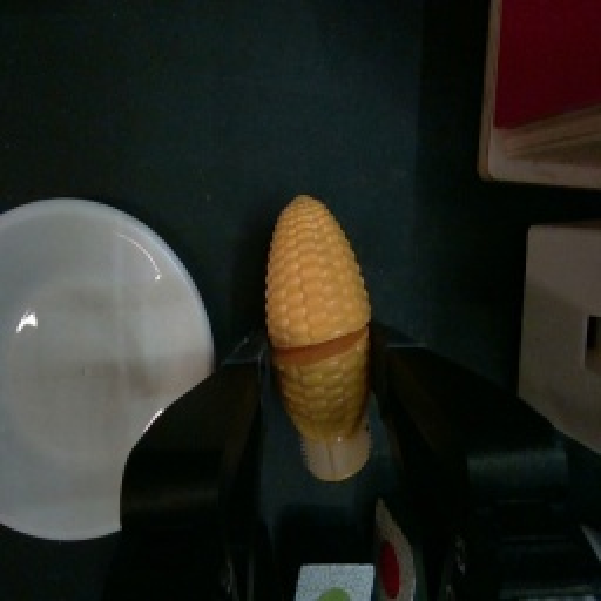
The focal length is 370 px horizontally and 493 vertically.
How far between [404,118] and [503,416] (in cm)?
11.0

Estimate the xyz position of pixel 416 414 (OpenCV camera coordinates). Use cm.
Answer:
(3.0, 2.3, 9.6)

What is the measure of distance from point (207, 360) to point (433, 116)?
124 mm

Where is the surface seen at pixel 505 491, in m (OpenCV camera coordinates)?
(0.040, 0.028, 0.071)

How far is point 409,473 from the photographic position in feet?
0.364

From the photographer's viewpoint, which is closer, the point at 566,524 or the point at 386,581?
the point at 566,524

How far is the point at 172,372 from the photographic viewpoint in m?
0.141

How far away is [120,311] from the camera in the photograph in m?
0.135

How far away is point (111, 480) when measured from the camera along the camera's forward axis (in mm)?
138

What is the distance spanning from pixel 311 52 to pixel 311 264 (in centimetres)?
6.6

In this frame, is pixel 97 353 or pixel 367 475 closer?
pixel 97 353

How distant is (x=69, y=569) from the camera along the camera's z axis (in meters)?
0.146

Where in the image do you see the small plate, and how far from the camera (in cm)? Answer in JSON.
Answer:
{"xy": [83, 353], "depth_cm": 13.4}

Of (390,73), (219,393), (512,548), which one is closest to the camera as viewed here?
(512,548)

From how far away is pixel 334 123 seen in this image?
0.487ft

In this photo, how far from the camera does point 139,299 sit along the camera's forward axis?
13.5cm

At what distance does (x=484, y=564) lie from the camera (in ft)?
0.223

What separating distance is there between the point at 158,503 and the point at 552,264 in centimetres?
17.5

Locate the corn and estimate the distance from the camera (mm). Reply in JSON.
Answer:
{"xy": [320, 306], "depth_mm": 118}
